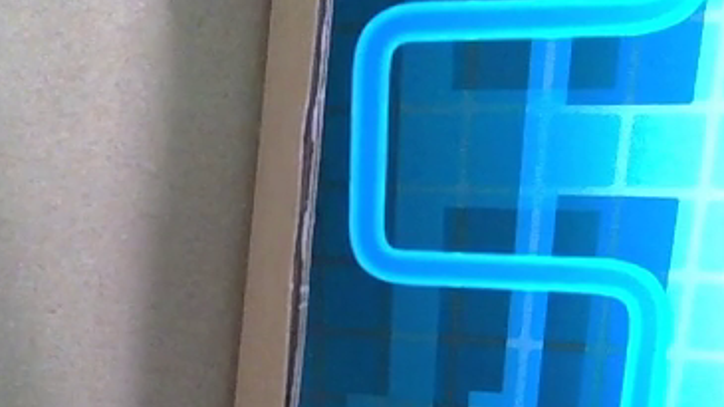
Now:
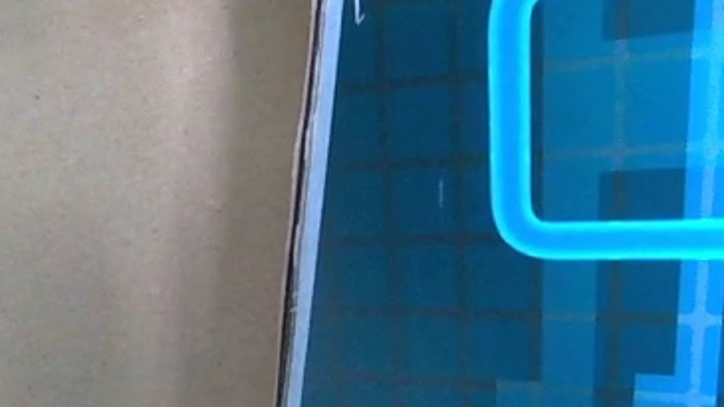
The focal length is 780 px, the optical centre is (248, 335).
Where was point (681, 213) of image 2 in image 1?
[512, 249]
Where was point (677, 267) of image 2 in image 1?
[507, 296]
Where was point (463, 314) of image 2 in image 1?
[319, 331]
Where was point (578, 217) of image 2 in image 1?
[425, 247]
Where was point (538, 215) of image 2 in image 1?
[391, 243]
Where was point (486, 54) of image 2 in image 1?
[350, 91]
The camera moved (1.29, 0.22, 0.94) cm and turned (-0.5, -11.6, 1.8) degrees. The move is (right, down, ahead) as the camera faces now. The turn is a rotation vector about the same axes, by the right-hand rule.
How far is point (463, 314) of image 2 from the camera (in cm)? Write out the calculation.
In image 1: (319, 331)
Lens distortion: small
With the camera's turn undone = (319, 331) rotated by (0.5, 11.6, -1.8) degrees = (483, 319)
Disparity in x = 483 - 463 = 20 px
Pixels from centre = 483 - 248 = 235 px
Depth = (focal length · move right - pixels from centre · move ahead) / disparity = (780 · 1.29 - 235 · 0.94) / 20 = (1006.2 - 220.9) / 20 = 785.3 / 20 = 39.3 cm
